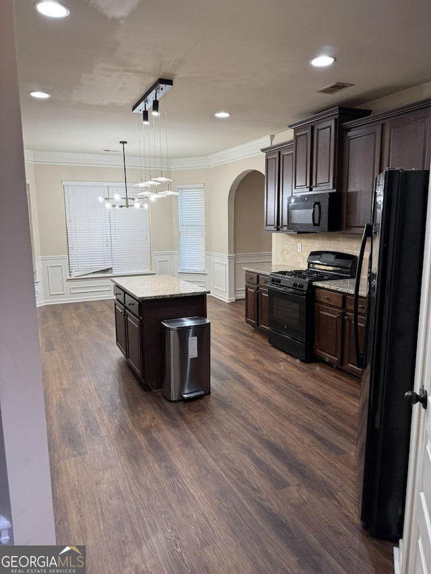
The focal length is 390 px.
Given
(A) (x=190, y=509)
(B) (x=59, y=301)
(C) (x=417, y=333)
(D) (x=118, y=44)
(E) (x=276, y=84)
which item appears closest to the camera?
(C) (x=417, y=333)

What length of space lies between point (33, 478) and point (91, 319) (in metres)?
5.69

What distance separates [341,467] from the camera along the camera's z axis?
2.48m

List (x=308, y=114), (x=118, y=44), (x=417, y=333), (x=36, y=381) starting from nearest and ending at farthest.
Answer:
(x=36, y=381) < (x=417, y=333) < (x=118, y=44) < (x=308, y=114)

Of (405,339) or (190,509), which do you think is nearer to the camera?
(405,339)

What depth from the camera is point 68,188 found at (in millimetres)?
7336

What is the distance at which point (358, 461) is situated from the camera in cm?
221

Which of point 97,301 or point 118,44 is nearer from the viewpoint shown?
point 118,44

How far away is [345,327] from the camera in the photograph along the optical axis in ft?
12.4

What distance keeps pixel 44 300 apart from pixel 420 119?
671 cm

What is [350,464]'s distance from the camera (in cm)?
251

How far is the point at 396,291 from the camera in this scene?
174 cm

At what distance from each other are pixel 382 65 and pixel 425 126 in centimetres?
61

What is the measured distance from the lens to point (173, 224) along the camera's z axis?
8258 millimetres

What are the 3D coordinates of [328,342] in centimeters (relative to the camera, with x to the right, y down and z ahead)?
(117, 58, 404)

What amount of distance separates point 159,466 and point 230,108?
362cm

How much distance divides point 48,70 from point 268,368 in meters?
3.42

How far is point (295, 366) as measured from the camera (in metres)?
4.22

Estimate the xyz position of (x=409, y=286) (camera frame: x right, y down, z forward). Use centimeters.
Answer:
(86, 0, 173)

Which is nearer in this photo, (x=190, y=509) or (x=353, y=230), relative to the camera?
(x=190, y=509)

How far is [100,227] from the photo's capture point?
7.68 meters

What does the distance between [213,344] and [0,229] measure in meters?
4.32

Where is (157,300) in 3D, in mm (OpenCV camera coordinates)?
(-523, 122, 3535)
